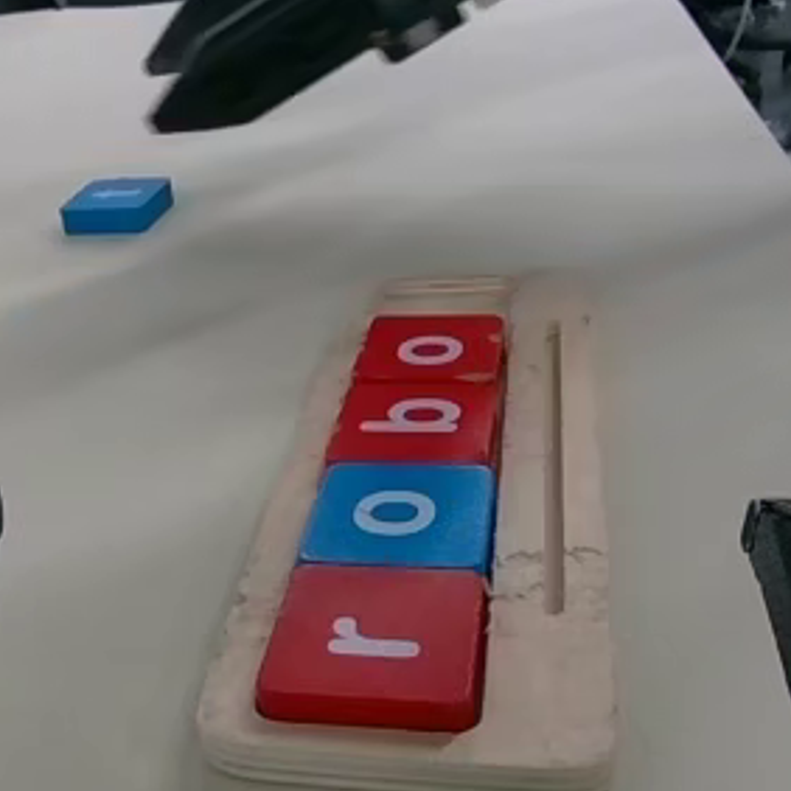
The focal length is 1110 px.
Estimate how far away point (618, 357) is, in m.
0.248
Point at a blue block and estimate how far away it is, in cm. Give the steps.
Position in the image: (380, 511)
Opposite edges: (315, 509), (491, 520)
Size in the image = √((491 - 315)² + (520 - 509)²) = 176 px
Real size ≈ 3.0 cm
Depth = focal length · real size / size in the image = 1110 · 3.0 / 176 = 18.9 cm
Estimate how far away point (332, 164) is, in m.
0.377
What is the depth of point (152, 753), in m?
0.162
